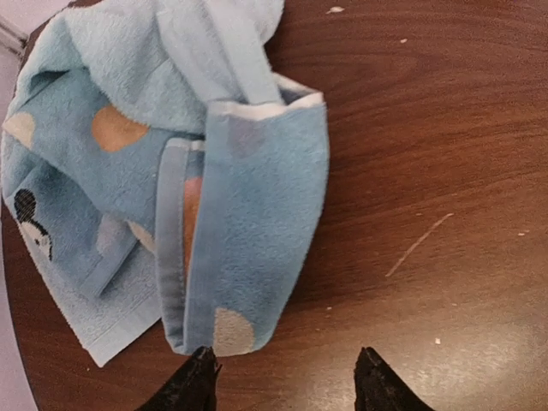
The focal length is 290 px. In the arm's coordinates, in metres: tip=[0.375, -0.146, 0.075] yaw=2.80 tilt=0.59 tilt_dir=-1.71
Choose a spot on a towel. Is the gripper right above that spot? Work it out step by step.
Towel: at (164, 160)
Where the gripper would land: (298, 324)
Error right in the picture ≈ -0.071 m
Error up in the picture ≈ 0.089 m
Picture right, in the arm's axes = (cos(yaw), sin(yaw)) = (cos(2.80), sin(2.80)) = (-0.942, 0.335)
Picture up, in the arm's axes = (-sin(yaw), cos(yaw)) = (-0.335, -0.942)
Move = error right × picture right + error up × picture up = -0.071 × (-0.942, 0.335) + 0.089 × (-0.335, -0.942) = (0.037, -0.108) m
Goal = tip + move = (0.375, -0.146) + (0.037, -0.108) = (0.412, -0.254) m
Distance to move = √(0.037² + (-0.108)²) = 0.114 m
Lined up (within 0.02 m)? 0.114 ≥ 0.02, so no
